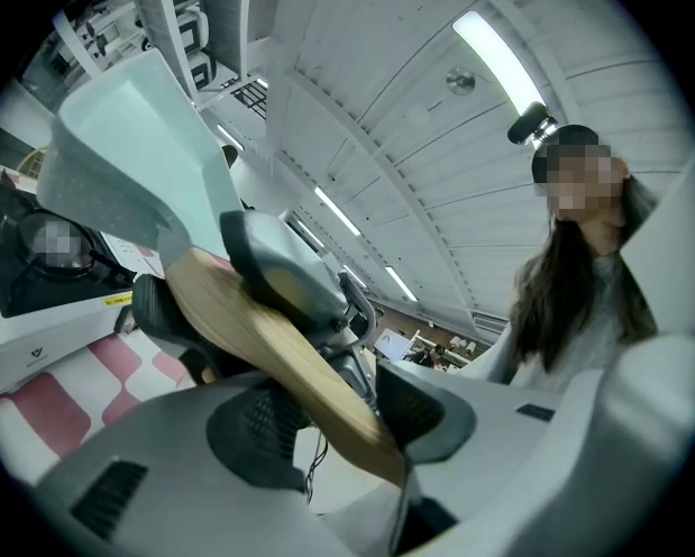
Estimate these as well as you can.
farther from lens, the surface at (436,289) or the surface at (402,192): The surface at (436,289).
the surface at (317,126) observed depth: 2.1 meters.
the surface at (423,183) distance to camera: 1.9 meters.
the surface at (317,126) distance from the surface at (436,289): 4.0 meters.
